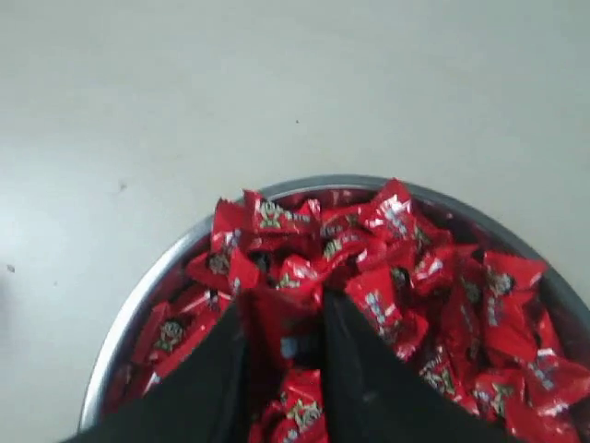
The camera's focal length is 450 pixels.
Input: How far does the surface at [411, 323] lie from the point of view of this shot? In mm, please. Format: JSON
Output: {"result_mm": 211}
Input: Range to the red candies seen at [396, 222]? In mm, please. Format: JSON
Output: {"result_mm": 234}
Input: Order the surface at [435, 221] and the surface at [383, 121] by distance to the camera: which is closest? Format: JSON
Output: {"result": "surface at [435, 221]"}
